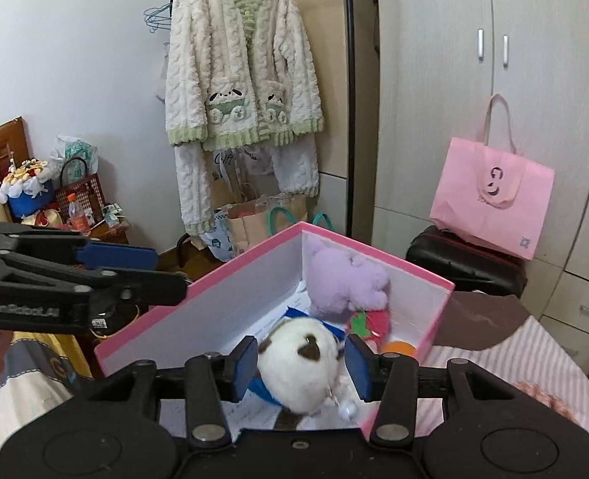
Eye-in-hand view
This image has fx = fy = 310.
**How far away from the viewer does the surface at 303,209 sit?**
49.1 in

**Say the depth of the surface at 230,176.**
60.6 in

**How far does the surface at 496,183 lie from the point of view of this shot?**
26.7 in

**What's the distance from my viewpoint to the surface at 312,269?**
14.5 in

